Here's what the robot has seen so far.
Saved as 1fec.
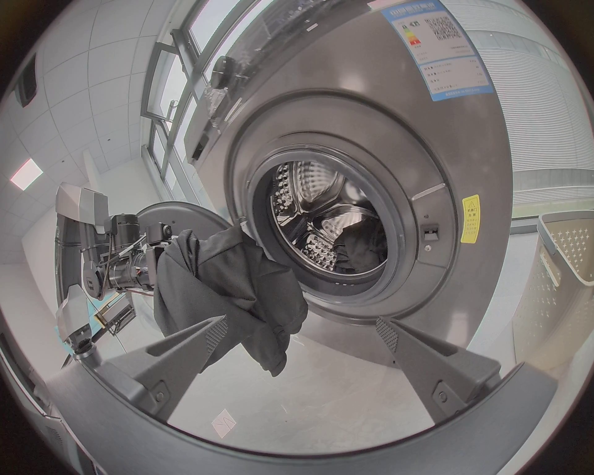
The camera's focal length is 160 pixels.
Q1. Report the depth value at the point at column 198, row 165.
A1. about 37.0 centimetres

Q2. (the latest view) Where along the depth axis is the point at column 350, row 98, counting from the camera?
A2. about 12.8 centimetres

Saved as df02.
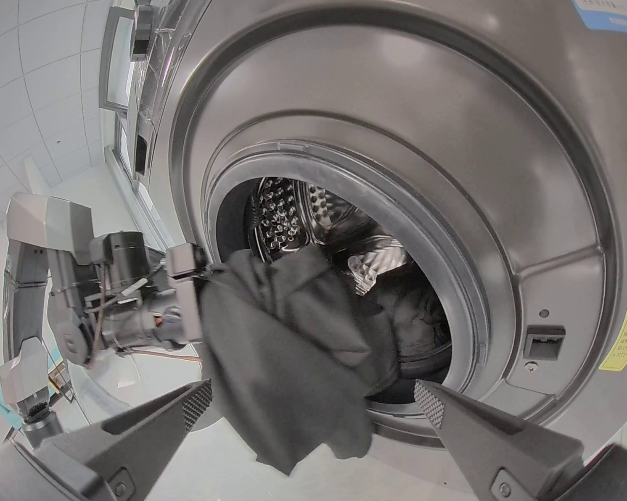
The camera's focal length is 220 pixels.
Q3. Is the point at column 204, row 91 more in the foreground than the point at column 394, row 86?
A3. no

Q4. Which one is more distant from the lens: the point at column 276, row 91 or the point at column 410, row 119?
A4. the point at column 276, row 91

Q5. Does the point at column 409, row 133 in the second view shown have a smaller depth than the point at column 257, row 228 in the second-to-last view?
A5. yes

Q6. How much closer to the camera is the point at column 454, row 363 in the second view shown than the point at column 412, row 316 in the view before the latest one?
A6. 10.2 centimetres

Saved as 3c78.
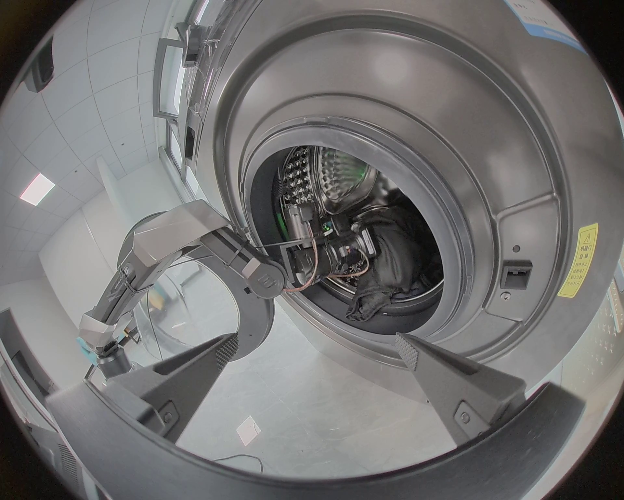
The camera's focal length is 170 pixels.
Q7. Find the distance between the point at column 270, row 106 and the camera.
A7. about 11.8 centimetres

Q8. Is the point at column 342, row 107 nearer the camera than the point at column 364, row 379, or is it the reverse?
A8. the point at column 342, row 107

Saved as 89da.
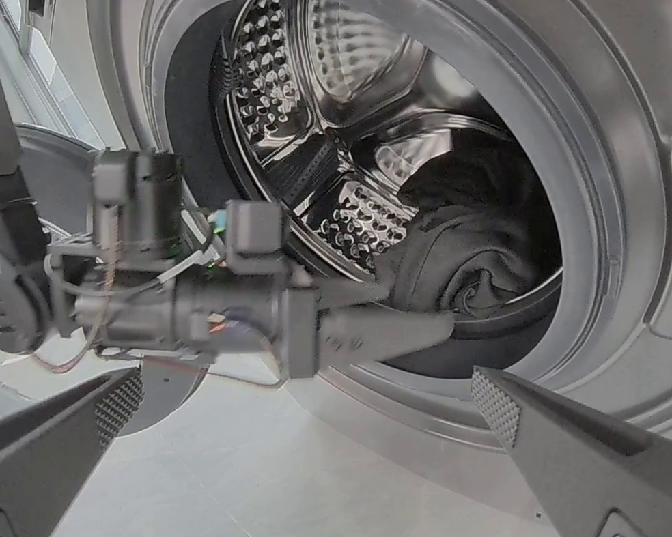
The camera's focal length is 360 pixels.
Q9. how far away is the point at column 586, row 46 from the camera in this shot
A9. about 7.1 centimetres

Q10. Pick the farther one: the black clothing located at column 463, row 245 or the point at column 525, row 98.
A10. the black clothing located at column 463, row 245

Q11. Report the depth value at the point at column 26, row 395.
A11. about 38.2 centimetres

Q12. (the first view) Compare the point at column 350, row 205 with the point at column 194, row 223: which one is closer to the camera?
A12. the point at column 194, row 223

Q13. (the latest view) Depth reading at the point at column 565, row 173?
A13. about 9.9 centimetres

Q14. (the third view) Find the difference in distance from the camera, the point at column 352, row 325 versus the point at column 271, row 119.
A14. about 14.8 centimetres

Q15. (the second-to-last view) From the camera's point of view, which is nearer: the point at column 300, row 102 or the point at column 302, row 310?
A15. the point at column 300, row 102

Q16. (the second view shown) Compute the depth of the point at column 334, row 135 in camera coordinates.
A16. about 10.3 centimetres

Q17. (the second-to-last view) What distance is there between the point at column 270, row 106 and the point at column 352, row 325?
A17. about 31.9 centimetres

